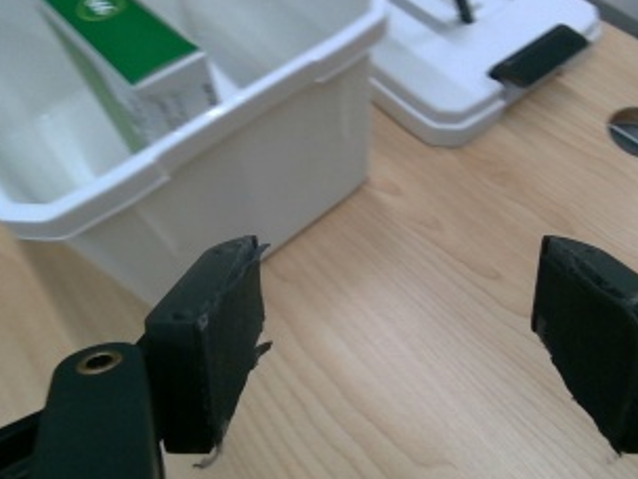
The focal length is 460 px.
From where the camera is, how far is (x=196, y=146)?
17.4 cm

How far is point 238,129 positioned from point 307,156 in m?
0.053

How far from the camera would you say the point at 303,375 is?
248mm

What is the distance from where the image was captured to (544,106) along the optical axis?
0.321 meters

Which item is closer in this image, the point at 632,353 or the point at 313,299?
the point at 632,353

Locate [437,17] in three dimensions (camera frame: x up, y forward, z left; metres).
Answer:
(0.168, 0.338, -0.090)

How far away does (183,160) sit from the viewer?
0.175 meters

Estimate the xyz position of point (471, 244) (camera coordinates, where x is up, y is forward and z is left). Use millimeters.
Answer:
(-3, 274, -94)

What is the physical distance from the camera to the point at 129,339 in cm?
27.0

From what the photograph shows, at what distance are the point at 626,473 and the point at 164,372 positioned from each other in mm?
237

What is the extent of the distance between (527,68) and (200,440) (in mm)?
307

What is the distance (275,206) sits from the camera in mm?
248

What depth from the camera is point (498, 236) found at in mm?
275

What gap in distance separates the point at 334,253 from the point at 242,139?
0.111 m

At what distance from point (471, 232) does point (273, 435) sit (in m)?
0.164

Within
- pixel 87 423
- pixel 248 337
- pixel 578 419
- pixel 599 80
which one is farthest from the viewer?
pixel 599 80

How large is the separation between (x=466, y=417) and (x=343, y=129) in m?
0.161

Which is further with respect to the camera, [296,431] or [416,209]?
[416,209]

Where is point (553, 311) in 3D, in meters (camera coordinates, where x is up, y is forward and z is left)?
(-0.014, 0.087, -0.047)

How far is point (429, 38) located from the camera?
12.92 inches

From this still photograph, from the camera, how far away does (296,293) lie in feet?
0.892

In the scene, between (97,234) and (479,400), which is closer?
(97,234)

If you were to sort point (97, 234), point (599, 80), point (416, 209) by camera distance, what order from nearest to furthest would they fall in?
point (97, 234) → point (416, 209) → point (599, 80)
